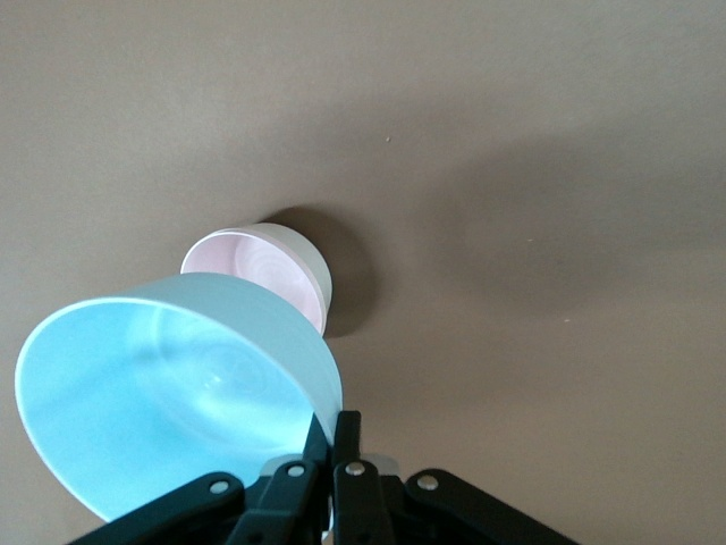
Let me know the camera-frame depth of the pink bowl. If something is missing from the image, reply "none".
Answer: About 13.3 inches.
